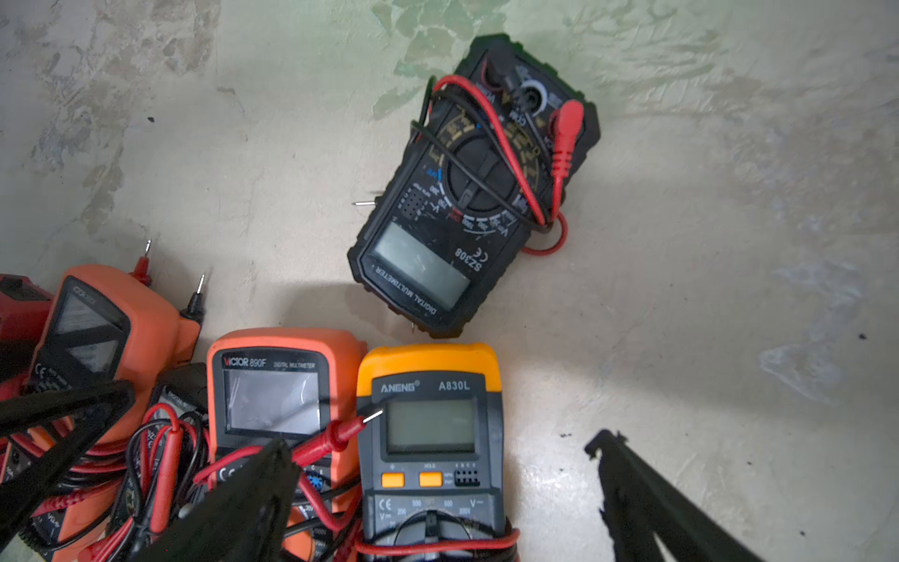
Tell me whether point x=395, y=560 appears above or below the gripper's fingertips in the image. below
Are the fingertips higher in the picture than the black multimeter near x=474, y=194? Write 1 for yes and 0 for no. 0
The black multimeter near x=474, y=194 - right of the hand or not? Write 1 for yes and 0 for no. 1
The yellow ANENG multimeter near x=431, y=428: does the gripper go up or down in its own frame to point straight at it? down
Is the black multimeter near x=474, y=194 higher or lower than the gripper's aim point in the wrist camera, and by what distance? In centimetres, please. up by 5.7 centimeters
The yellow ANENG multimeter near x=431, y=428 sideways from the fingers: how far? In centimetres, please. left by 0.7 centimeters
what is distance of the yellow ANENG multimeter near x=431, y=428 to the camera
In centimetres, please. 14.6 centimeters
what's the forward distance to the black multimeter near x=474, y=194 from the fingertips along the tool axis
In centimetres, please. 7.6 centimeters
